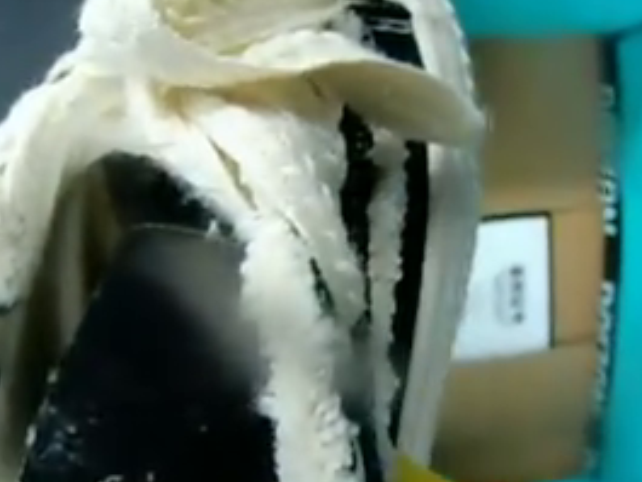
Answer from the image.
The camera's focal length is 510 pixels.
Question: Find the distance between the surface at [451, 449] and the camera.
[A] 83.8 centimetres
[B] 176.9 centimetres
[C] 39.7 centimetres
[D] 18.8 centimetres
Answer: C

Question: Straight-line distance, the surface at [618, 345] to the surface at [568, 207]?
[A] 4.5 centimetres
[B] 7.2 centimetres
[C] 11.6 centimetres
Answer: C

Question: What's the distance between the surface at [23, 6] and the surface at [546, 388]?
[A] 55.2 centimetres
[B] 83.6 centimetres
[C] 36.4 centimetres
[D] 24.0 centimetres
Answer: A

Question: camera to the surface at [23, 6] distance pls
[A] 74.3 centimetres
[B] 35.4 centimetres
[C] 51.3 centimetres
Answer: B

Question: Please tell me the depth of the surface at [546, 388] as seen from the camera.
[A] 117.7 centimetres
[B] 67.1 centimetres
[C] 38.3 centimetres
[D] 21.8 centimetres
Answer: C

Question: Give me the depth of the surface at [473, 352].
[A] 64.4 centimetres
[B] 38.4 centimetres
Answer: B

Question: The surface at [616, 238] is how far from the camera?
[A] 34.0 centimetres
[B] 64.9 centimetres
Answer: A

Question: Work out how far the surface at [568, 207] is from the camera's viewpoint.
[A] 55.9 centimetres
[B] 36.1 centimetres
[C] 86.6 centimetres
[D] 23.3 centimetres
Answer: B

